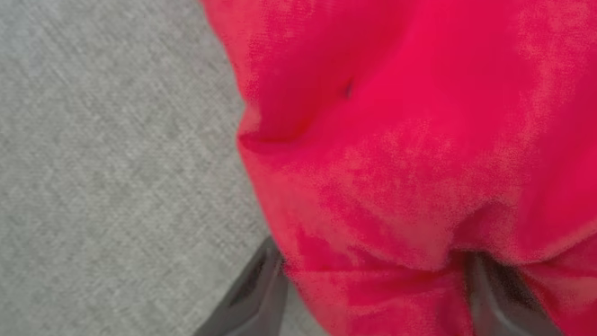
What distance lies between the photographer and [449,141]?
0.078 m

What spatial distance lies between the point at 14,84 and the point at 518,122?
0.121 metres

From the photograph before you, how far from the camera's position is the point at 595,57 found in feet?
0.235

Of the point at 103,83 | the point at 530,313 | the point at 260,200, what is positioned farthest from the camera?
the point at 103,83

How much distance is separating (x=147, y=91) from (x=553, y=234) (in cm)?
9.7

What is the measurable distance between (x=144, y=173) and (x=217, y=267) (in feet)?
0.095

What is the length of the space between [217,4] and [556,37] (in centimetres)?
6.7

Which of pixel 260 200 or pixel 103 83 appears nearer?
pixel 260 200

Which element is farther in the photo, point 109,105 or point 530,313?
point 109,105

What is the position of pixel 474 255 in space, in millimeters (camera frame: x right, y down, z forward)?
(37, 18, 88)

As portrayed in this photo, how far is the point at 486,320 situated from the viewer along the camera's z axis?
0.257ft

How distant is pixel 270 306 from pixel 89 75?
74 millimetres

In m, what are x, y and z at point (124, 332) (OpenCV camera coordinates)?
(-0.044, 0.042, 0.114)

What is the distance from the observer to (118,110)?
0.116 metres

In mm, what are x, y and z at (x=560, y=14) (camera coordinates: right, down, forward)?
(45, -27, 72)

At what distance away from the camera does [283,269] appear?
0.096 metres

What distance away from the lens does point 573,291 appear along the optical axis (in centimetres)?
7.9

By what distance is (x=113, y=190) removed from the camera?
11.6 centimetres

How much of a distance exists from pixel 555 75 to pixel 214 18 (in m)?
0.068

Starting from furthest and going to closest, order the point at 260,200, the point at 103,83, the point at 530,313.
the point at 103,83 > the point at 260,200 > the point at 530,313

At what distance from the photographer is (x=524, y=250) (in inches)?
3.06

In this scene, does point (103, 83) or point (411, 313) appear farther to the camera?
point (103, 83)

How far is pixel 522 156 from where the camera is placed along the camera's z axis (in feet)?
0.239
